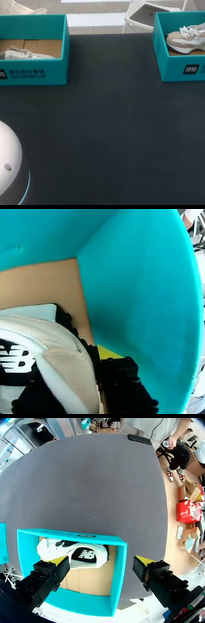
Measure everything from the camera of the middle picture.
The 3D distance between point (16,332) and the shoebox at pixel (138,270) comes to 0.078 metres.
distance from point (145,225) to point (133,268) is roughly 0.028 metres
A straight line from point (38,258) to point (15,328) would be 0.090 metres long.
The distance between the lens and the shoebox at pixel (138,270) is 0.072 metres.
The straight-line distance between point (90,324) and point (63,285) is 0.060 metres.
The estimated depth of point (145,225) from the camera is 0.054 metres.
Point (16,332) has a depth from the camera of 0.057 metres.
